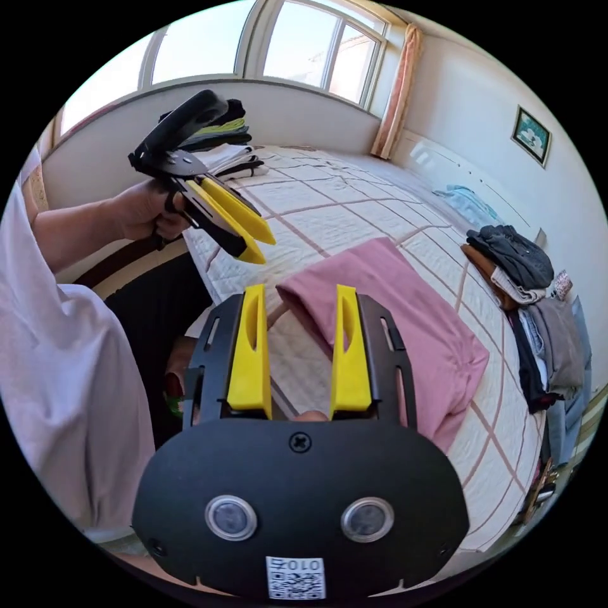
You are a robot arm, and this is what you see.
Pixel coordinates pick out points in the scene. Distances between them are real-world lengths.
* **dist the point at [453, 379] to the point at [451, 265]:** 0.387 metres.
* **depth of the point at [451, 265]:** 0.401 metres.
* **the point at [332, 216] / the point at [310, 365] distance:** 0.345 metres.
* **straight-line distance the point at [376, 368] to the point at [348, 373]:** 0.013 metres.
